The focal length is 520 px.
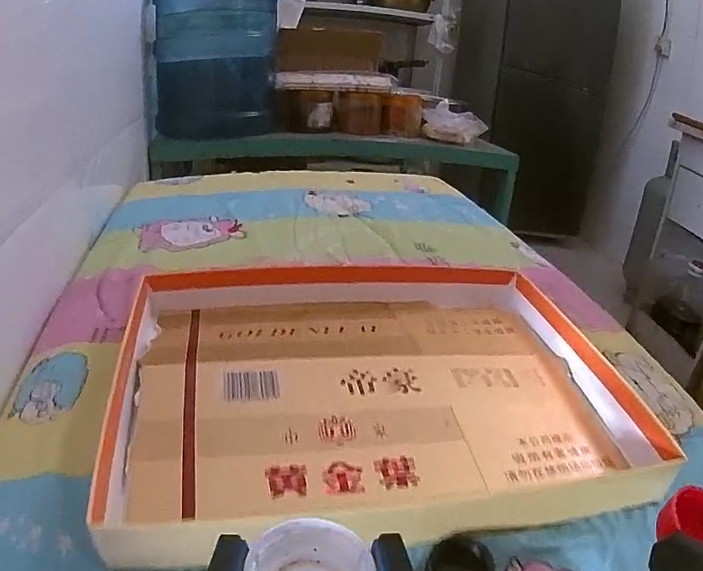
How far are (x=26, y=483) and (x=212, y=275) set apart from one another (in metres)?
0.201

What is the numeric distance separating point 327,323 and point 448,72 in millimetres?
2060

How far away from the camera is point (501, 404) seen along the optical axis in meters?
0.302

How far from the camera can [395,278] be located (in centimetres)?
40.5

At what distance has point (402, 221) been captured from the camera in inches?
24.41

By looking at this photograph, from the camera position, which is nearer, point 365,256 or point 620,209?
point 365,256

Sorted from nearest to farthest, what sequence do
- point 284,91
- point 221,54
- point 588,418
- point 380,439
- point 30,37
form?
point 380,439
point 588,418
point 30,37
point 221,54
point 284,91

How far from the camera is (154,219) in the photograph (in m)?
0.579

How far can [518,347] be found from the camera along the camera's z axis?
367 millimetres

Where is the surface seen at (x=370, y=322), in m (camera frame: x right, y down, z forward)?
(0.013, 0.027, 0.378)

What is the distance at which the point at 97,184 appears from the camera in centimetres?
57.6

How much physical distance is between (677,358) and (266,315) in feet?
4.746

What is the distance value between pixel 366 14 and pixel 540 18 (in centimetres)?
71.2

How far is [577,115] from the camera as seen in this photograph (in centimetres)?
208.2

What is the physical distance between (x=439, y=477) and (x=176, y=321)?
0.719 feet

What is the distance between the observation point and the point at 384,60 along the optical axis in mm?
2237

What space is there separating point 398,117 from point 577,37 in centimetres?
133.6

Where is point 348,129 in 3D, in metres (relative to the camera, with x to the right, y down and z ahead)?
(-0.003, -0.357, 1.139)

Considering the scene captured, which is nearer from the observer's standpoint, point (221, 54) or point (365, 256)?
point (365, 256)

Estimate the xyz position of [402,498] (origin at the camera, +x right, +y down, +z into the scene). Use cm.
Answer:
(2.5, 10.1, 23.2)

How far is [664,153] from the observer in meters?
1.928

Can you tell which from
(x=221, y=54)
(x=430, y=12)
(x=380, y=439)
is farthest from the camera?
(x=430, y=12)

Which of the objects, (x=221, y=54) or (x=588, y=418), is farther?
(x=221, y=54)
